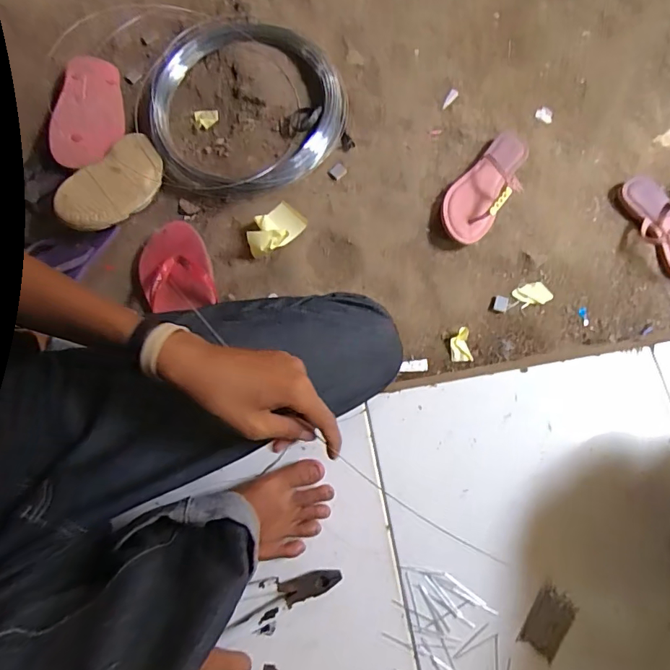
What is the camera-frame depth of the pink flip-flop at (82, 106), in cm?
83.3
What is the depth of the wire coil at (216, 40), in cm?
82.2
